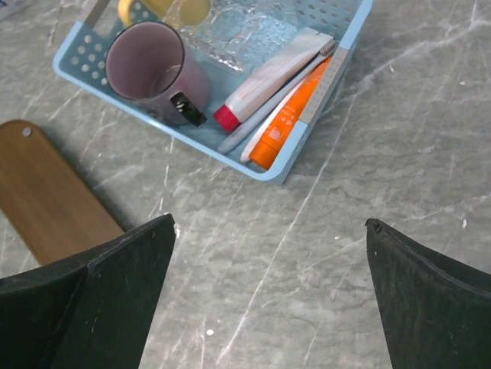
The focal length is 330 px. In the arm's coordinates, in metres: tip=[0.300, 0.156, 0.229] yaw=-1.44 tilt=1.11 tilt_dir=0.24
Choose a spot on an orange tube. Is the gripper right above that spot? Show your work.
Orange tube: at (265, 150)
Spot straight below the gripper: (319, 245)
Gap right in the image ≈ -0.051 m
Gap up in the image ≈ 0.098 m
Image right, in the arm's axes = (cos(yaw), sin(yaw)) = (cos(-1.44), sin(-1.44)) = (0.130, -0.991)
Image up, in the arm's axes = (-sin(yaw), cos(yaw)) = (0.991, 0.130)
Move = gap right × image right + gap up × image up = -0.051 × (0.130, -0.991) + 0.098 × (0.991, 0.130) = (0.090, 0.063) m
New position = tip + move = (0.300, 0.156) + (0.090, 0.063) = (0.390, 0.219) m
Distance to move = √(0.090² + 0.063²) = 0.110 m
Lined up (within 0.02 m)? 0.110 ≥ 0.02, so no
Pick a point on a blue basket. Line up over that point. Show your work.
Blue basket: at (335, 17)
Spot straight below the gripper: (319, 245)
Gap right in the image ≈ 0.029 m
Gap up in the image ≈ 0.244 m
Image right, in the arm's axes = (cos(yaw), sin(yaw)) = (cos(-1.44), sin(-1.44)) = (0.130, -0.991)
Image up, in the arm's axes = (-sin(yaw), cos(yaw)) = (0.991, 0.130)
Move = gap right × image right + gap up × image up = 0.029 × (0.130, -0.991) + 0.244 × (0.991, 0.130) = (0.246, 0.003) m
New position = tip + move = (0.300, 0.156) + (0.246, 0.003) = (0.546, 0.159) m
Distance to move = √(0.246² + 0.003²) = 0.246 m
Already lined up (within 0.02 m)? 0.246 ≥ 0.02, so no
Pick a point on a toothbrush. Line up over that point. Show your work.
Toothbrush: at (243, 130)
Spot straight below the gripper: (319, 245)
Gap right in the image ≈ -0.082 m
Gap up in the image ≈ 0.130 m
Image right, in the arm's axes = (cos(yaw), sin(yaw)) = (cos(-1.44), sin(-1.44)) = (0.130, -0.991)
Image up, in the arm's axes = (-sin(yaw), cos(yaw)) = (0.991, 0.130)
Move = gap right × image right + gap up × image up = -0.082 × (0.130, -0.991) + 0.130 × (0.991, 0.130) = (0.118, 0.098) m
New position = tip + move = (0.300, 0.156) + (0.118, 0.098) = (0.418, 0.254) m
Distance to move = √(0.118² + 0.098²) = 0.153 m
Already lined up (within 0.02 m)? 0.153 ≥ 0.02, so no
